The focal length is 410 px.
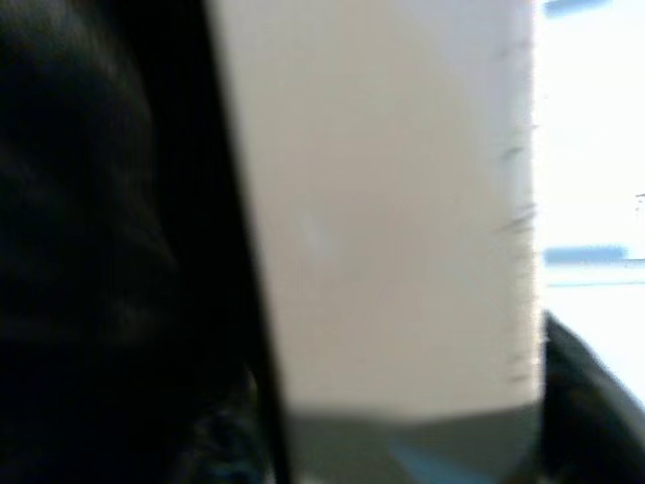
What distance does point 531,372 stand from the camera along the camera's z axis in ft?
0.193

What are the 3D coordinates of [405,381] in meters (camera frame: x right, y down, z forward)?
(0.013, 0.022, 0.062)

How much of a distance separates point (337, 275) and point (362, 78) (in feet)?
0.091

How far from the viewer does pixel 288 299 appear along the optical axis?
0.062 metres

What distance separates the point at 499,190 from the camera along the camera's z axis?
5.5 centimetres

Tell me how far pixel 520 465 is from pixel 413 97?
57 millimetres

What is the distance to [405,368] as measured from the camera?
0.062m

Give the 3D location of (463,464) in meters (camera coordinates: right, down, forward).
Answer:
(0.022, 0.035, 0.063)

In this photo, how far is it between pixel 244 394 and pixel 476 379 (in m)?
0.036

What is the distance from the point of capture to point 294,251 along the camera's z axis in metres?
0.060

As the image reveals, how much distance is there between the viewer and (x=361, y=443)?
2.57 inches

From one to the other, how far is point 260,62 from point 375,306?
3.8 cm

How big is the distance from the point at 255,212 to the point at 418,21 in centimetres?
3.4

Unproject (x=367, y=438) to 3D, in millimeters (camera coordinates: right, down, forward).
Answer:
(7, 32, 65)

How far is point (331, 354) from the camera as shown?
6.3cm

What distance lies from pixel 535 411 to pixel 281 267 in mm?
43

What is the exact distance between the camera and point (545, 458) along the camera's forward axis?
61 millimetres

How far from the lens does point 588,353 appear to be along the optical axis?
0.209 feet
